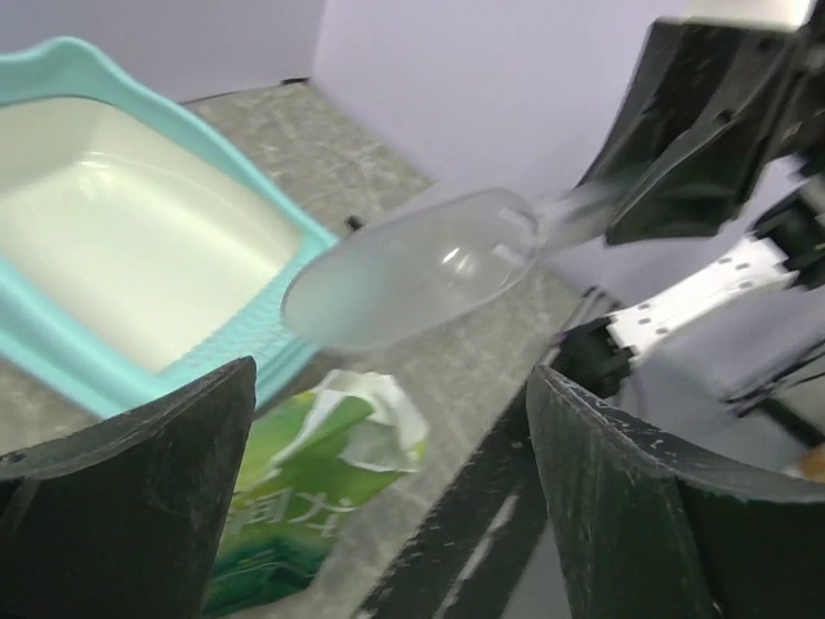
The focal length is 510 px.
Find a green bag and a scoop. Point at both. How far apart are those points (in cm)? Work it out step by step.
Green bag: pixel (303, 484), depth ≈ 30.9 cm
Scoop: pixel (413, 265), depth ≈ 21.2 cm
Offset across the image ≈ 14.2 cm
Depth offset = 30.9 - 21.2 = 9.7 cm
Straight-line distance = sqrt(offset across the image^2 + depth offset^2) = sqrt(14.2^2 + 9.7^2) = 17.2 cm
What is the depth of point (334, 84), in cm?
102.2
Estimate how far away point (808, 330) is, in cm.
74.9
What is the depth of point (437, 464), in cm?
59.2
